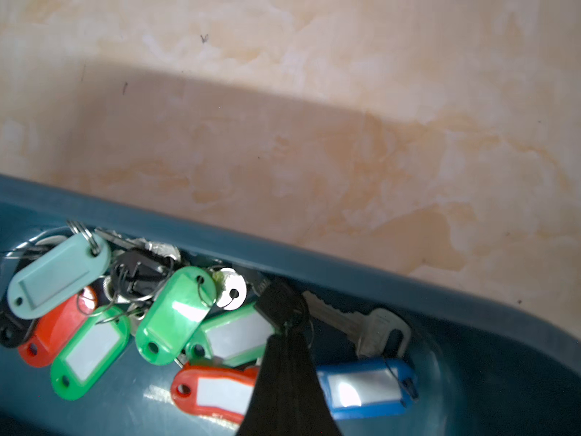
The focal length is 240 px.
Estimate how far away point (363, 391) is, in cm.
10.6
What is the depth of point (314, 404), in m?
0.063
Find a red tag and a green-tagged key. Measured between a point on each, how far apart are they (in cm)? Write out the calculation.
Red tag: at (60, 324), depth ≈ 11.7 cm
Green-tagged key: at (98, 342), depth ≈ 11.5 cm
Offset across the image ≈ 2.1 cm
Depth offset = 11.7 - 11.5 = 0.2 cm
Total distance = √(offset across the image² + depth offset²) = √(2.1² + 0.2²) = 2.1 cm
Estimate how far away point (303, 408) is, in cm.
6.2
